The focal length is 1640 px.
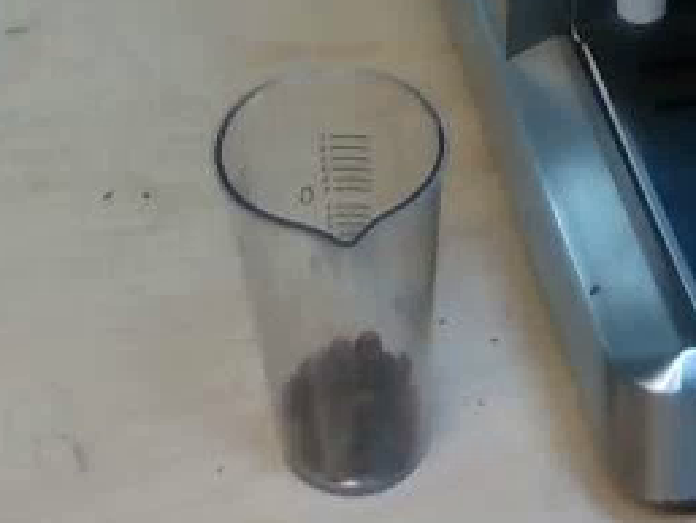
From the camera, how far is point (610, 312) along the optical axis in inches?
16.02

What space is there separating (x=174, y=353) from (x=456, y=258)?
0.088m

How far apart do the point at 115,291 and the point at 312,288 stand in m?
0.138

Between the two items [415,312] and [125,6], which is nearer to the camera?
[415,312]

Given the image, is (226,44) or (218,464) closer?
(218,464)

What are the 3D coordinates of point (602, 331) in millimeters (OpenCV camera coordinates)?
(63, 17, 405)

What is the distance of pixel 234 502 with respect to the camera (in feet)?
1.434

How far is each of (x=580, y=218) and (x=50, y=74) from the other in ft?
0.686

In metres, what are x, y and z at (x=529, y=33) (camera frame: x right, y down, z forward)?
(0.052, -0.065, 0.467)

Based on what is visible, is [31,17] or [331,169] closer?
[331,169]

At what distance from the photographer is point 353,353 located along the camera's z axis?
386mm

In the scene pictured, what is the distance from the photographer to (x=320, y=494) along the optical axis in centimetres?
43.7

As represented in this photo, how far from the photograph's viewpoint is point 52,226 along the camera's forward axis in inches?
19.93

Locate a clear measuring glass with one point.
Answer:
(334, 269)

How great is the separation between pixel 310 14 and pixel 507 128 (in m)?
0.121

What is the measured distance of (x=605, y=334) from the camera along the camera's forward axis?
0.404 metres

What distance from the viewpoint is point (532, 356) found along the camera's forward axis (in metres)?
0.463

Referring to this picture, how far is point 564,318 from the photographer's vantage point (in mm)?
435
